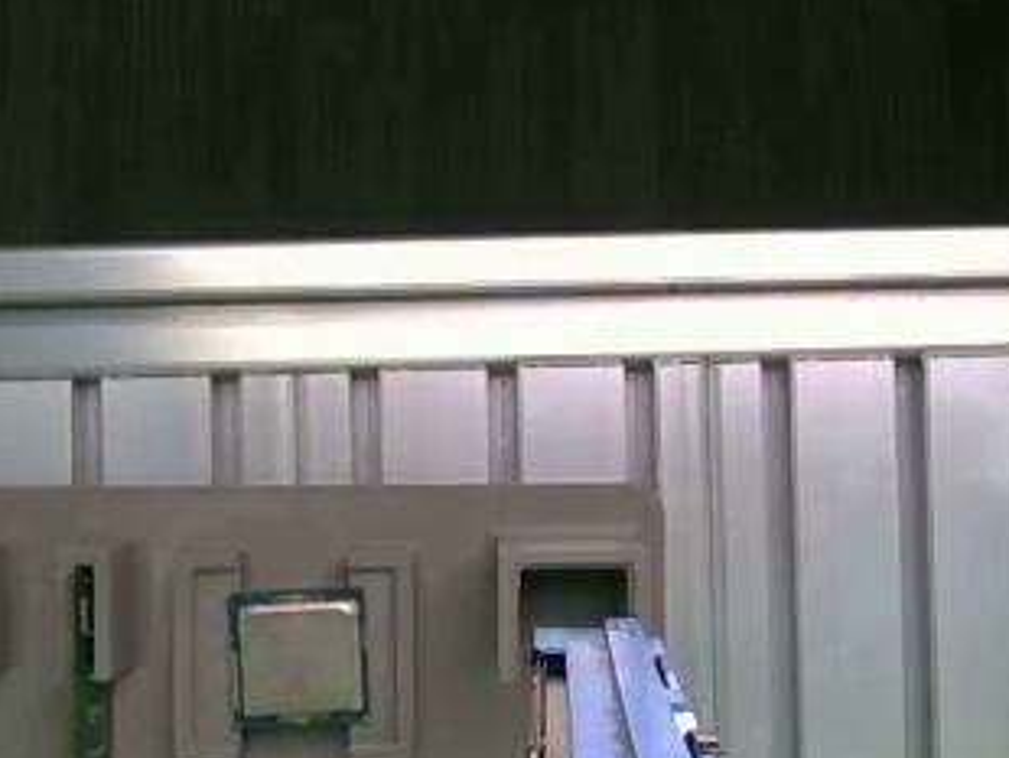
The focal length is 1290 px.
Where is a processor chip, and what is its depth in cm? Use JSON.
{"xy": [297, 655], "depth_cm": 34.7}
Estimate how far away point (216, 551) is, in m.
0.352
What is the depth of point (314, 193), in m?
1.174
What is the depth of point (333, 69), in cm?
117.7
